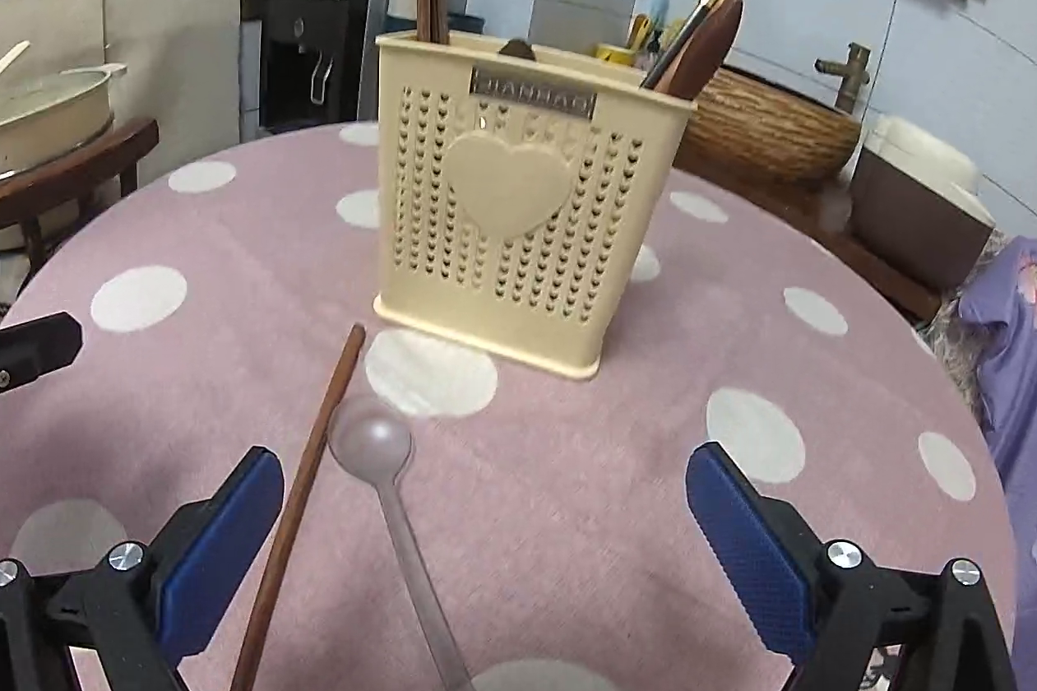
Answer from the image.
Q1. Suppose the image is rotated so its right edge becomes the top edge. Would the wooden spoon seen at <710, 38> be above or below the translucent spoon seen at <414, 549>?
A1. above

Q2. With pixel x growing to the right, is the x of the translucent spoon seen at <414, 549> minus the x of the wooden spoon seen at <710, 38> positive or negative?
A2. negative

Q3. Would the NumPy slice img[:, :img.shape[1] // 2] include the part of the woven basin seen at <770, 127>?
A3. no

